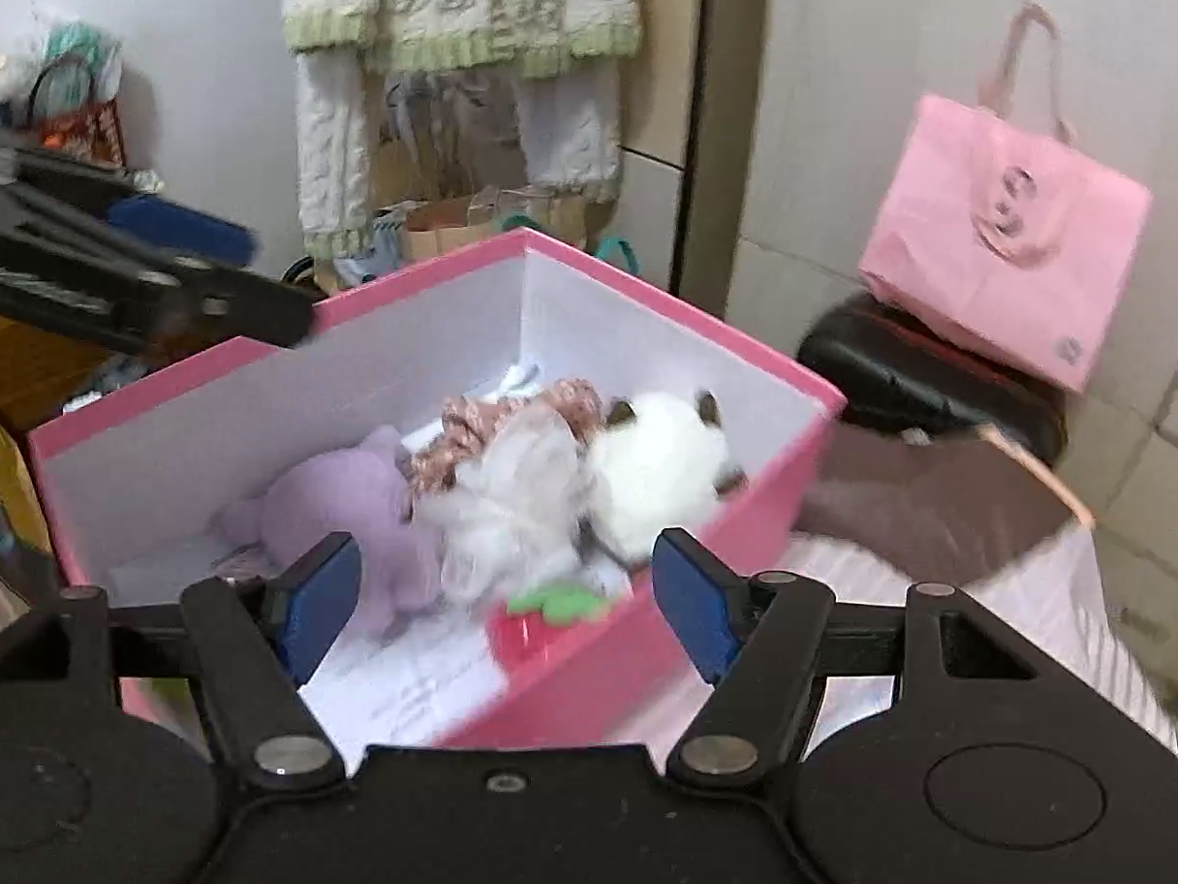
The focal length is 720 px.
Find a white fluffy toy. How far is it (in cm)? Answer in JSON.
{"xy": [664, 466], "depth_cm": 31.9}
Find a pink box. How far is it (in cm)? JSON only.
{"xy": [136, 470], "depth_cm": 29.6}
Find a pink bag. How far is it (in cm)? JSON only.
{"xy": [1007, 238], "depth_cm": 66.0}
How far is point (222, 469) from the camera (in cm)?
33.2
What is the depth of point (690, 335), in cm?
34.2
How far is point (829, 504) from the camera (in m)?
0.415
